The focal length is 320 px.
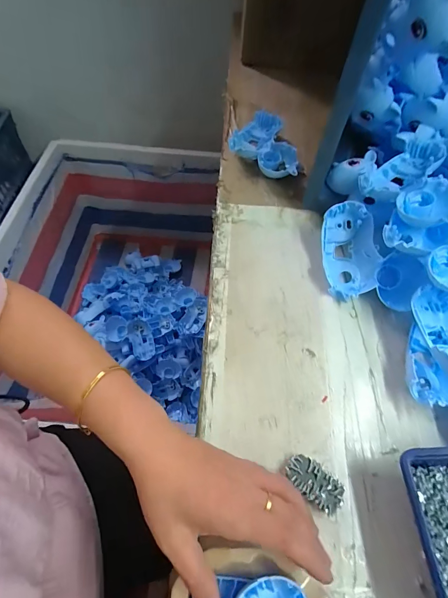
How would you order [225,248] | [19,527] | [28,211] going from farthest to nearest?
[28,211], [225,248], [19,527]

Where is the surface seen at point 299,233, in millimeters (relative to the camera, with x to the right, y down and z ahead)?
(112, -98, 481)

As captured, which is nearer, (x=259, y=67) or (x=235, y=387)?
(x=235, y=387)

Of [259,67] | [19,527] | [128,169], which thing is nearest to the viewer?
[19,527]

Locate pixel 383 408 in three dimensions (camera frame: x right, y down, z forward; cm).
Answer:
(17.5, 12.0, 35.4)

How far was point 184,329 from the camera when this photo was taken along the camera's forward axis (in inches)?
37.82

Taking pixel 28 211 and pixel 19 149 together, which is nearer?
pixel 28 211

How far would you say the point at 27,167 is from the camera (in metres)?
1.18

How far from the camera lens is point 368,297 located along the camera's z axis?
40.7 cm

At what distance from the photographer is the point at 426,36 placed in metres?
0.35

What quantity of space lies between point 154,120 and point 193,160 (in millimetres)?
263

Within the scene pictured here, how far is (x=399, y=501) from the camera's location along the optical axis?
311 millimetres

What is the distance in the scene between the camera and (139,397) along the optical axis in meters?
0.28

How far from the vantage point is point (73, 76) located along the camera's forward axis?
923 millimetres

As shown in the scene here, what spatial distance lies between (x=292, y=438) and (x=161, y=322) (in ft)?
2.35

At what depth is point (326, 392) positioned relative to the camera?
36.0cm

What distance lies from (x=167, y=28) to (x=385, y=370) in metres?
0.77

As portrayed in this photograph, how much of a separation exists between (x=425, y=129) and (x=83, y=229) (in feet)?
3.87

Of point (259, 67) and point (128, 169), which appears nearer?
point (259, 67)

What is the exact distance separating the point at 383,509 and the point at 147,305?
844mm

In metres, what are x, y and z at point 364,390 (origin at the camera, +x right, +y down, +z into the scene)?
(0.158, 0.103, 0.362)

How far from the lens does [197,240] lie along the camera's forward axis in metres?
1.30

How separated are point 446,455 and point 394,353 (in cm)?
12.8
